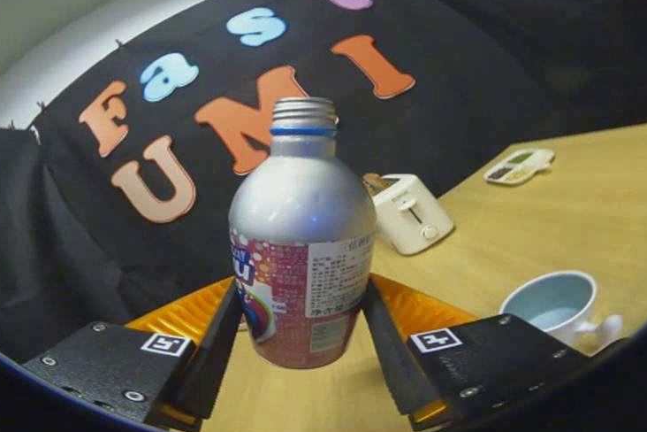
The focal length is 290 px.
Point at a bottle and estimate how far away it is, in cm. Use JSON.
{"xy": [301, 212], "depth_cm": 10.3}
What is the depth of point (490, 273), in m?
0.32
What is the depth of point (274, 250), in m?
0.10
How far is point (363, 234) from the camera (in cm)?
11.0
